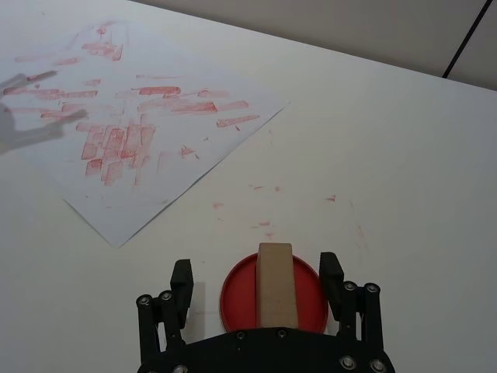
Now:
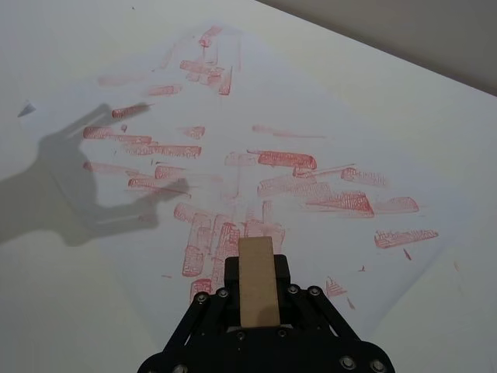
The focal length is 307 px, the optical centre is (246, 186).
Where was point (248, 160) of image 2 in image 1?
[131, 94]
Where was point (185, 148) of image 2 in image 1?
[85, 92]
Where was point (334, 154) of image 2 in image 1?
[193, 84]
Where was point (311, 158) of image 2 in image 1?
[177, 88]
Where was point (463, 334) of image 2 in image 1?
[269, 162]
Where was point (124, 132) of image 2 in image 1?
[37, 88]
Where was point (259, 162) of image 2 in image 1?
[140, 93]
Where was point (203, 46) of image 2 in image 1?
[101, 33]
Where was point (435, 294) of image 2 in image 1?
[254, 146]
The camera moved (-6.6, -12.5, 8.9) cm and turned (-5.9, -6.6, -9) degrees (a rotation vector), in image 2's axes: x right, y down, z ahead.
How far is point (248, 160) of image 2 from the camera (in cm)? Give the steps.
In image 1: (131, 94)
Lens distortion: small
Corrected for the turn = (131, 94) rotated by (5.9, 6.6, 9) degrees = (184, 48)
Parallax in y = 48 - 160 = -112 px
Pixels from centre = 48 - 186 = -138 px
Depth = (focal length × move down - pixels from centre × move ahead) / parallax = (307 × (-12.5) - (-138) × 8.9) / (-112) = (-3837.5 - (-1228.2)) / (-112) = -2609.3 / (-112) = 23.3 cm
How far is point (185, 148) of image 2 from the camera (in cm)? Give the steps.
In image 1: (85, 92)
Lens distortion: small
Corrected for the turn = (85, 92) rotated by (5.9, 6.6, 9) degrees = (141, 40)
Parallax in y = 40 - 148 = -108 px
Pixels from centre = 40 - 186 = -146 px
Depth = (focal length × move down - pixels from centre × move ahead) / parallax = (307 × (-12.5) - (-146) × 8.9) / (-108) = (-3837.5 - (-1299.4)) / (-108) = -2538.1 / (-108) = 23.5 cm
